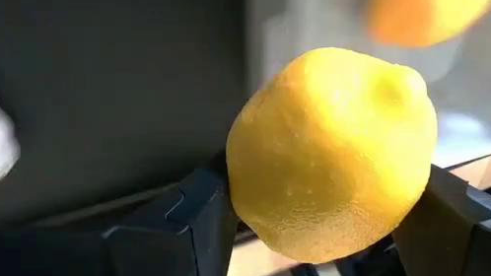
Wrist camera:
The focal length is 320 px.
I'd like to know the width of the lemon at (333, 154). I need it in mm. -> 57 mm
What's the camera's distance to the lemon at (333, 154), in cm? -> 6.9 cm
